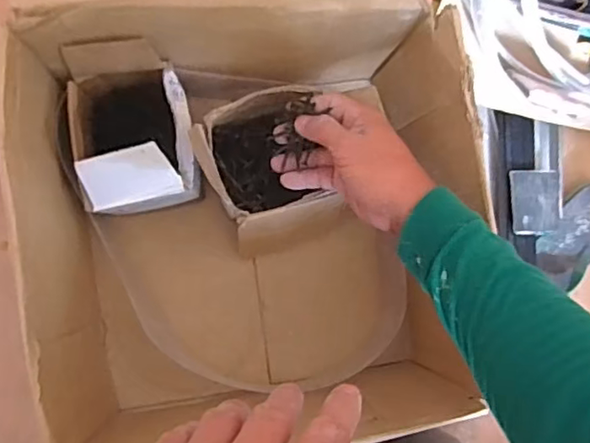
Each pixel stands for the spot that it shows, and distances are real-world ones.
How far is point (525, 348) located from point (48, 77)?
46.4 cm

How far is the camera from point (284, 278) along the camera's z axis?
2.216ft

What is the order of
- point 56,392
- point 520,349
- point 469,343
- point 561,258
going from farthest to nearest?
point 561,258
point 56,392
point 469,343
point 520,349

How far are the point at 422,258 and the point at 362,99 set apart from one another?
16.7 centimetres

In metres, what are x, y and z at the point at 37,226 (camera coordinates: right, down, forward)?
(-0.207, 0.006, 0.491)

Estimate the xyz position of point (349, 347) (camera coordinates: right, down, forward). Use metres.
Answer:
(0.064, 0.146, 0.665)

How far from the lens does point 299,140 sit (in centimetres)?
54.1

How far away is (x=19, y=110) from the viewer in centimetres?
48.7

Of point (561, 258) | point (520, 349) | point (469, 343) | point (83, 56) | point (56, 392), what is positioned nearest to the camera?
point (520, 349)

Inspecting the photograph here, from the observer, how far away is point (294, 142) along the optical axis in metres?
0.544

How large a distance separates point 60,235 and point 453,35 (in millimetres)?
388

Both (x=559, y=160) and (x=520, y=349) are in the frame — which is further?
(x=559, y=160)

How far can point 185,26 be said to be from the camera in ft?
1.704

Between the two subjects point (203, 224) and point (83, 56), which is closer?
point (83, 56)

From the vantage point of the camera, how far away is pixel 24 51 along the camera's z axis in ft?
1.650

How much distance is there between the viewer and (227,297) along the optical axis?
2.170 ft

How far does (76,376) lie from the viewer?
20.88 inches

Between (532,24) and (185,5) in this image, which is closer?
(185,5)

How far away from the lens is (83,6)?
47.5 cm

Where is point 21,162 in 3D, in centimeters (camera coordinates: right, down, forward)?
(-21.2, -4.4, 47.9)

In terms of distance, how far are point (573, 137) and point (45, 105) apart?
25.13 inches

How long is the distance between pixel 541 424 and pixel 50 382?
36.1cm

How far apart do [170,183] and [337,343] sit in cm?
26.4
